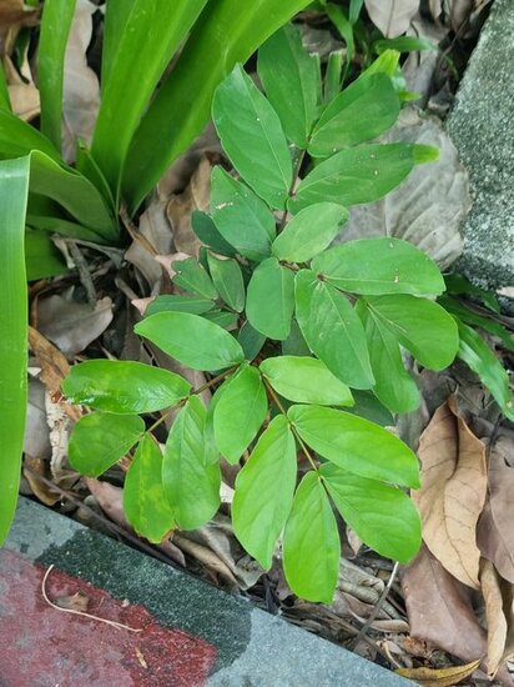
Looking through the camera, the green plant at (283, 336) is about 0.533 m away.
Seen from the camera, the plant stem at (292, 426) lies at a depth of 0.541 m.
By my estimate, the green leaflet at (266, 491) is 0.530 m from the camera.
Of the thin branch at (81, 612) and the point at (449, 70), the shallower in depth is the thin branch at (81, 612).
The estimated depth of the dry brown leaf at (453, 492) from the camera is 0.719 m.
Seen from the camera, the point at (117, 576) lies at a depth of 0.710 m.
In camera coordinates, the point at (6, 144) has a depth of 0.623 m.
